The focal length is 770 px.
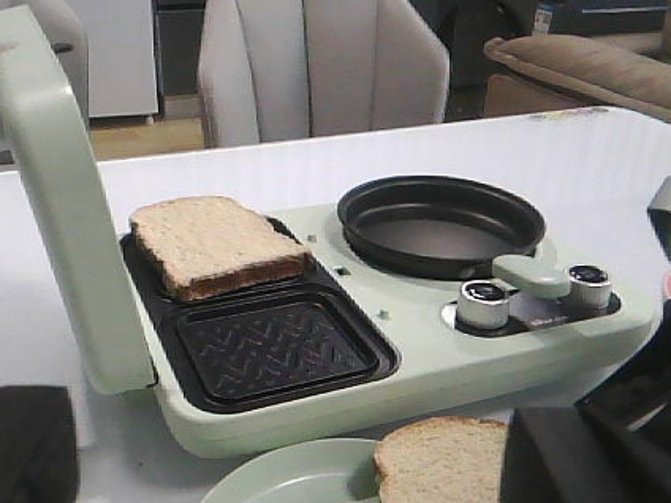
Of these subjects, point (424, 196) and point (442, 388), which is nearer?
point (442, 388)

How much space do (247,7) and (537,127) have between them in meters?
0.59

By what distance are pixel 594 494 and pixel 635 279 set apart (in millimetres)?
673

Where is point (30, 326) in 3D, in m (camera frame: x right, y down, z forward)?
(-0.237, 0.058, 0.593)

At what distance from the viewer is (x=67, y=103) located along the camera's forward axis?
0.33 m

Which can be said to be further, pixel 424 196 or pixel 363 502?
pixel 424 196

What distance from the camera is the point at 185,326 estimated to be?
0.50m

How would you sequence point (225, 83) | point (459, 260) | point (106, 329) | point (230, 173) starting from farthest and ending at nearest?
point (225, 83) > point (230, 173) > point (459, 260) > point (106, 329)

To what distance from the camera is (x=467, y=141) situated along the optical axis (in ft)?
3.41

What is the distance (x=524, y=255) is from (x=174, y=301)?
25.7 centimetres

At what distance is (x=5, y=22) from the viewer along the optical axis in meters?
0.45

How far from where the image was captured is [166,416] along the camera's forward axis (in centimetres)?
43.5

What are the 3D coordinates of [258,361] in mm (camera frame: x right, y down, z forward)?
(-47, 68, 474)

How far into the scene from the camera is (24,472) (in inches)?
3.44

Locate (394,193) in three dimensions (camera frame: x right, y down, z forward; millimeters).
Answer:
(52, -51, 689)

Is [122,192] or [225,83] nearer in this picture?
[122,192]

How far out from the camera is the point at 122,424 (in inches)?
19.44

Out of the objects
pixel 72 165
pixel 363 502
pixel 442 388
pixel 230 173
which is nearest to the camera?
pixel 72 165

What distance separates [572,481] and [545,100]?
1866 millimetres

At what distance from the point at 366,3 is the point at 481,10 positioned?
38.83 inches

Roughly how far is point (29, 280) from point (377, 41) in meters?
0.98

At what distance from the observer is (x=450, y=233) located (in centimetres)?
65.2

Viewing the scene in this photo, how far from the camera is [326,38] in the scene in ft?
4.84
